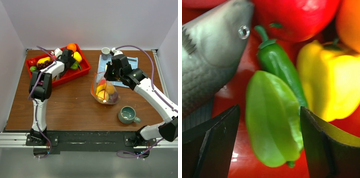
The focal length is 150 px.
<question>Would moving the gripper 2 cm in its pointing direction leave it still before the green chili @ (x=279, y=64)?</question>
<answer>yes</answer>
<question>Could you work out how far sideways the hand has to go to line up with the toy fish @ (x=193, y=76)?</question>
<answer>5.2 cm left</answer>
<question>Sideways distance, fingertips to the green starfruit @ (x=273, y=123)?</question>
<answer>0.4 cm right</answer>
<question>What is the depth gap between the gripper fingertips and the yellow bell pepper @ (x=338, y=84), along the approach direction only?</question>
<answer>~1.7 cm</answer>
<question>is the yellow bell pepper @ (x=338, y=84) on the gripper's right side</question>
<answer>yes</answer>
